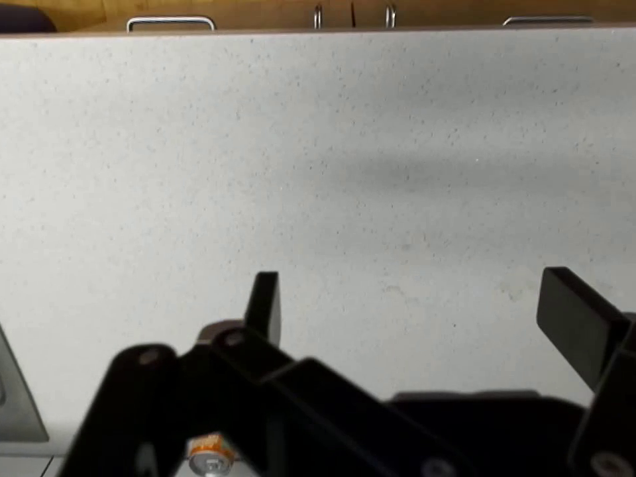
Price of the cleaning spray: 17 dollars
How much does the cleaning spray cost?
The cleaning spray costs 17 dollars.

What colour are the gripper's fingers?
Black

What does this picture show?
A robot gripper is held over a mostly empty, pale speckled countertop, with wooden cabinet fronts with metal handles at the top and part of a can visible at the bottom.

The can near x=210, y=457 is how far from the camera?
588mm

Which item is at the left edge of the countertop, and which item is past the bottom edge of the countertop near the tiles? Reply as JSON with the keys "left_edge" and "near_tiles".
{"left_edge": "metal sink", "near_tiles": "can"}

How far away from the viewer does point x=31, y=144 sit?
519mm

